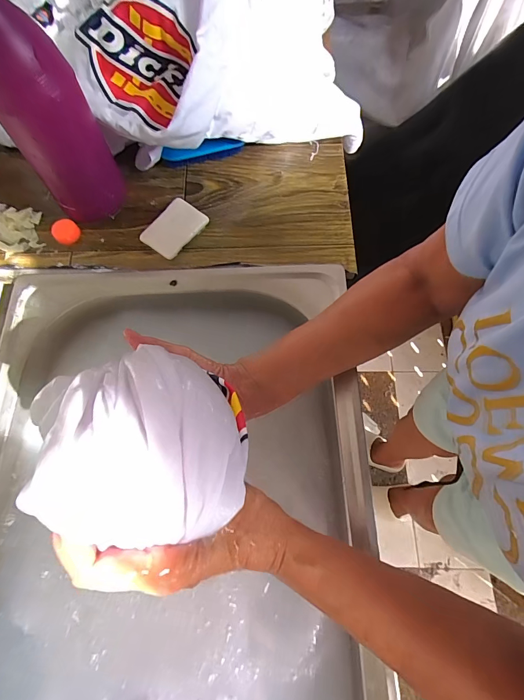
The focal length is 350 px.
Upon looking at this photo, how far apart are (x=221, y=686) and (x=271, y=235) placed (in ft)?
1.56

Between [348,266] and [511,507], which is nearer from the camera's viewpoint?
[511,507]

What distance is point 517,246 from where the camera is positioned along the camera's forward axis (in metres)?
0.20

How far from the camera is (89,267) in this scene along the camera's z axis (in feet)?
1.44

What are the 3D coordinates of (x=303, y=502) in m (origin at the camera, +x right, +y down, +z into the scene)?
(0.046, 0.169, 0.391)

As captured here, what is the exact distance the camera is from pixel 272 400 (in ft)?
1.12

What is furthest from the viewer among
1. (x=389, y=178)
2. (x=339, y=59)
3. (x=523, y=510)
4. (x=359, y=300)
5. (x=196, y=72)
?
(x=339, y=59)

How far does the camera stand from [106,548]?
0.18 meters

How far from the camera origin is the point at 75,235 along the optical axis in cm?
45.3

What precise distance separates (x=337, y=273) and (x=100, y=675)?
0.47 m

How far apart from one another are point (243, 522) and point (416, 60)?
3.954ft

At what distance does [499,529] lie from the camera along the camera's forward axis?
0.24 meters

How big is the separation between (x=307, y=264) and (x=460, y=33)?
3.004ft

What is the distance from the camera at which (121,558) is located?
0.18 m

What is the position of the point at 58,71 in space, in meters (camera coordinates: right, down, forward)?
(-0.190, -0.260, 0.330)

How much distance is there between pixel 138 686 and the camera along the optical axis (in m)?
0.32

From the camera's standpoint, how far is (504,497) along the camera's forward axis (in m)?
0.23

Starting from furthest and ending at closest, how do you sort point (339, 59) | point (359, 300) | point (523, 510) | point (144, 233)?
1. point (339, 59)
2. point (144, 233)
3. point (359, 300)
4. point (523, 510)

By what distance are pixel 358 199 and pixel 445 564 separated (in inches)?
41.23

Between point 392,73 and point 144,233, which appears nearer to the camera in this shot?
point 144,233

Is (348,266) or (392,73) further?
(392,73)

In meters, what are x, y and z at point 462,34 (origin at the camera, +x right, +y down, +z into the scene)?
(0.498, -0.783, 0.880)

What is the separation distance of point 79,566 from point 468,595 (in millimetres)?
1227
